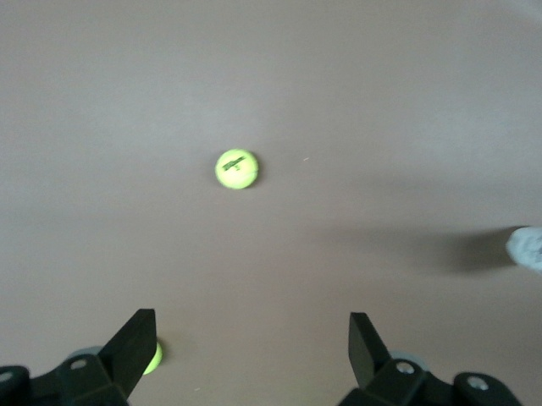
[request] To grasp the ball at 235,169, what opening width is needed? Tell me briefly.
[reply] Around 7.2cm across.
[request] Work out how far the ball at 235,169 is from the camera's viewpoint. Tell me briefly.
[reply] Roughly 54.3cm.
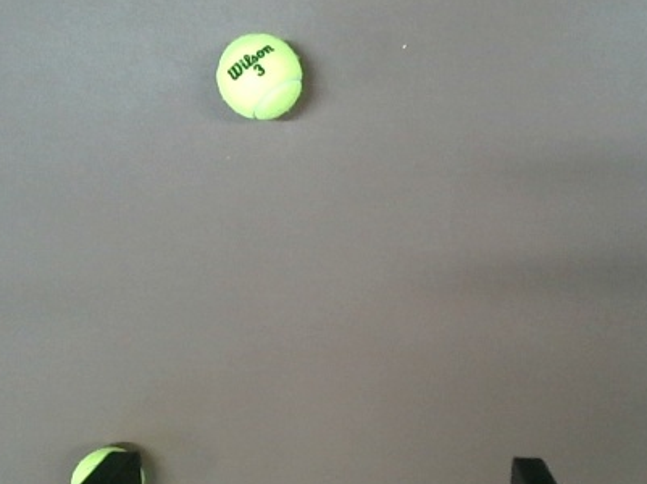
[request] Work out how far the ball at 258,75 is from the camera's viewpoint. Tell me briefly.
[reply] Roughly 48.5cm.
